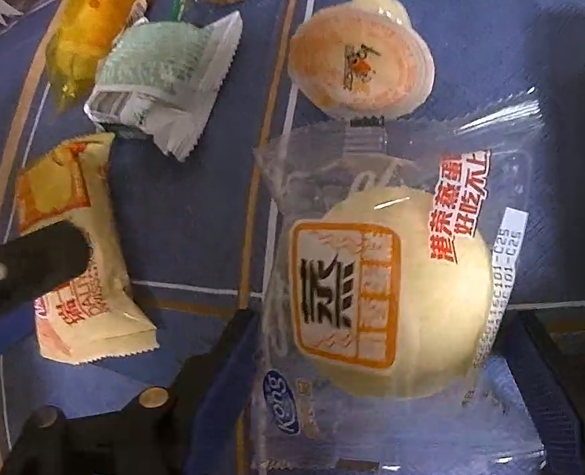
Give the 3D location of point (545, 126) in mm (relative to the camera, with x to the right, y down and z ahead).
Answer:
(84, -37, 115)

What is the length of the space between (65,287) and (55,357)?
0.039m

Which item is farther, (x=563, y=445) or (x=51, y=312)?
(x=51, y=312)

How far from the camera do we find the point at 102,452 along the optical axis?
68 mm

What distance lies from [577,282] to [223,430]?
10.9 cm

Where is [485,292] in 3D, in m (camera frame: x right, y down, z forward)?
(0.043, 0.013, 0.086)

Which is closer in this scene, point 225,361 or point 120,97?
point 225,361

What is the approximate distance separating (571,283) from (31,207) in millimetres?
206

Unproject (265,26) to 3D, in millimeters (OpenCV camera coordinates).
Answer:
(-16, -94, 168)

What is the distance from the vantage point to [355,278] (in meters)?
0.089

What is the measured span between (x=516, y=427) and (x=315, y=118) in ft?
0.421

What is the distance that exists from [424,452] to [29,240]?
13.8cm

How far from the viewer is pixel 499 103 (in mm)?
122

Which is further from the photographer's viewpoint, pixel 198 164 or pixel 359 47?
pixel 198 164

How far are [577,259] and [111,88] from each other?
0.195m

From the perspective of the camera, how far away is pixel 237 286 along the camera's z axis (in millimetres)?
149

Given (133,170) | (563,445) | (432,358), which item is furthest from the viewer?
(133,170)

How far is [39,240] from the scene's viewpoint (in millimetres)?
111

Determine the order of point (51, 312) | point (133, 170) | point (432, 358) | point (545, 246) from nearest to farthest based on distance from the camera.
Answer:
point (432, 358), point (545, 246), point (51, 312), point (133, 170)

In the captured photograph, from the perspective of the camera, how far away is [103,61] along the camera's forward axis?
0.174 meters

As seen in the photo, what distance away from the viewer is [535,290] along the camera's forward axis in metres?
0.109

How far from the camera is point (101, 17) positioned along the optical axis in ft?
0.553

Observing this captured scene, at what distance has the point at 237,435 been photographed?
0.461 ft
